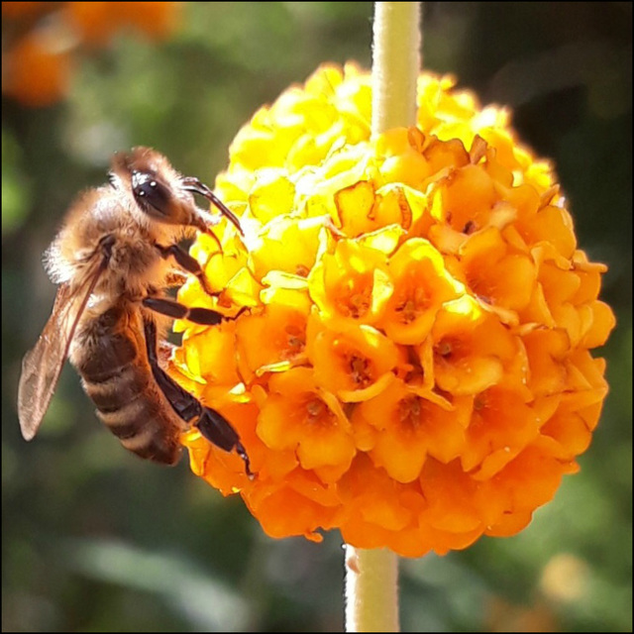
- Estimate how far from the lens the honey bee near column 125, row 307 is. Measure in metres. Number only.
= 0.079
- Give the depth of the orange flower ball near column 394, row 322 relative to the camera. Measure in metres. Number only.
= 0.070
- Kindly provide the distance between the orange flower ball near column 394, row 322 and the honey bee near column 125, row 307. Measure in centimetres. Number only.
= 1.5
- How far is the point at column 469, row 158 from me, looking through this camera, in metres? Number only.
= 0.074
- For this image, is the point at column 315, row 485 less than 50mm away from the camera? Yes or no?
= No.
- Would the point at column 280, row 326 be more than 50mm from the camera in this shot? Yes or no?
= Yes.
